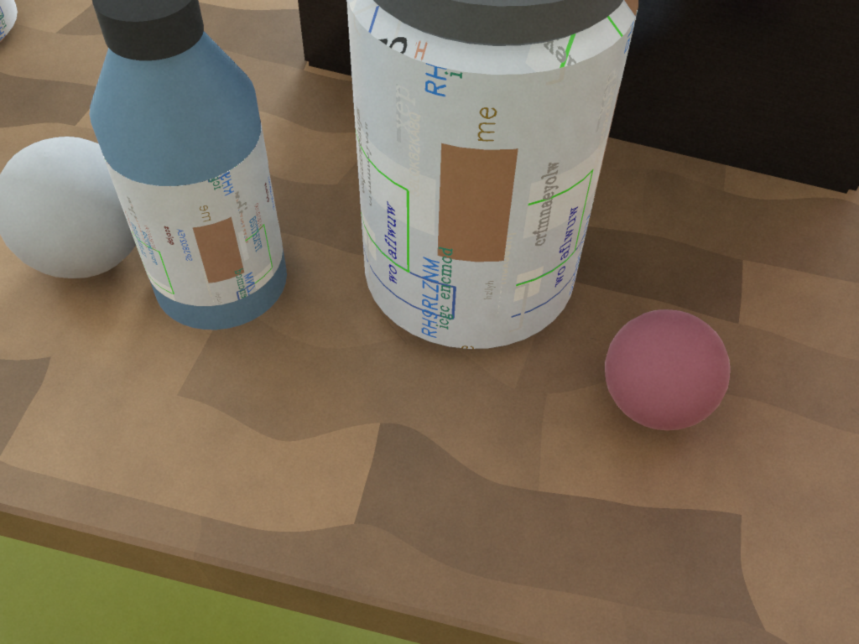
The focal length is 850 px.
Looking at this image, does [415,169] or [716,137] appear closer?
[415,169]

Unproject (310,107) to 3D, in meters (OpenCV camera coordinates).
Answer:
(-0.059, -0.107, 0.422)

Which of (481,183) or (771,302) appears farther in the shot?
(771,302)

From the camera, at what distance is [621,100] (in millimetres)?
394

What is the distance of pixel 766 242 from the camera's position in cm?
37.0

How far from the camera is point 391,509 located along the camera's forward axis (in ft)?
0.949

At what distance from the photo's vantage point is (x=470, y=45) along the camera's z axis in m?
0.226

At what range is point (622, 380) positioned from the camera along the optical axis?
29.0cm

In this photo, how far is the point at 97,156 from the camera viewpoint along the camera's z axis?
0.323 meters

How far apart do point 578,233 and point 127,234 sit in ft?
0.568

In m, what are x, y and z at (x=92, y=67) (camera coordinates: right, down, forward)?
(-0.175, -0.132, 0.440)

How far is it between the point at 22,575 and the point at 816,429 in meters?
0.997

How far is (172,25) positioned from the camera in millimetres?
247

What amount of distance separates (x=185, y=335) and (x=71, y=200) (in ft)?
0.214

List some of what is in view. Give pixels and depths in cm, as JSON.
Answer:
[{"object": "bottle", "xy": [188, 163], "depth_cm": 26.9}]

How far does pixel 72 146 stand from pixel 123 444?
0.376 feet

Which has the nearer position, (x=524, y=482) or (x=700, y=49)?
(x=524, y=482)

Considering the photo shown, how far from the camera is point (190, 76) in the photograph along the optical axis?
260 millimetres
